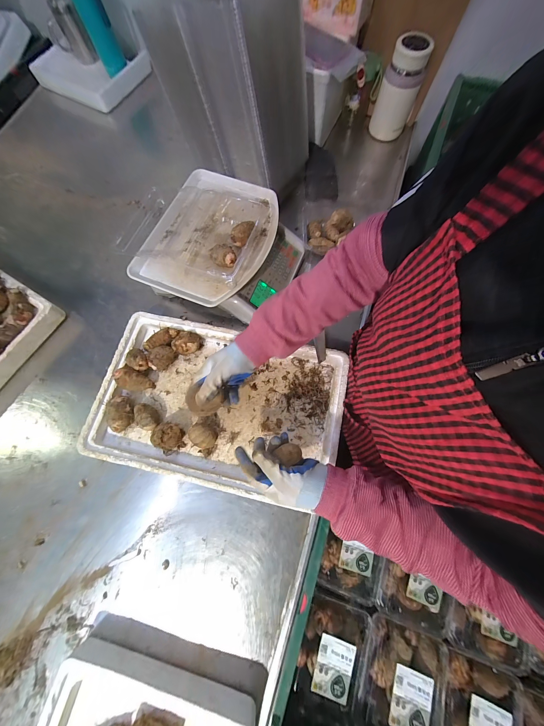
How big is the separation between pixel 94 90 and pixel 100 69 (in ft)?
0.657

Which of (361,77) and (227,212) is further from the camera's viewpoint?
(361,77)

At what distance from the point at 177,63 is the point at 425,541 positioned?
0.898 m

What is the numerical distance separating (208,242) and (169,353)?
0.239 m

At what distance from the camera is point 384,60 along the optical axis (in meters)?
0.642

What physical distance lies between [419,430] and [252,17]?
82.9cm

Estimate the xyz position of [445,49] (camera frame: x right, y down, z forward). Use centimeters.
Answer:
(44.1, -79.4, 63.3)

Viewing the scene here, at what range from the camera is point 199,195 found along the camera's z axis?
52.1 centimetres

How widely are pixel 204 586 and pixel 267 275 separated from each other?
0.601 meters

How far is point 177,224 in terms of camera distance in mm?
522

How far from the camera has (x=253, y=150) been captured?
536 millimetres

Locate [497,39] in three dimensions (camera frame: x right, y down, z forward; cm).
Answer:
(52.8, -75.5, 58.4)

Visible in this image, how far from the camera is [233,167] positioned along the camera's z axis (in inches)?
24.43

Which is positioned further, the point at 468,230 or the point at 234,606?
the point at 234,606

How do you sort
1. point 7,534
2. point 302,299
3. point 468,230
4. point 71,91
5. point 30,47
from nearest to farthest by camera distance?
point 468,230, point 302,299, point 7,534, point 71,91, point 30,47

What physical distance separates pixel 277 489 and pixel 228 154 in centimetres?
72.6

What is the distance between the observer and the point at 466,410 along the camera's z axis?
0.594 feet

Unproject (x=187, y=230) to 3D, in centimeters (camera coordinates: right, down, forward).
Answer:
(-17.6, -27.8, 52.2)

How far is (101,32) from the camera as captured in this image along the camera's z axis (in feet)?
2.672

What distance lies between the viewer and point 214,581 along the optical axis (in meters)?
0.437

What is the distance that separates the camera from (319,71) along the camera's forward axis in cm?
56.6

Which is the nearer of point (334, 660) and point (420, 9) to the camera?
point (334, 660)

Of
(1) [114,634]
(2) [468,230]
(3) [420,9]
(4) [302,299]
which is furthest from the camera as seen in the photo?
(3) [420,9]
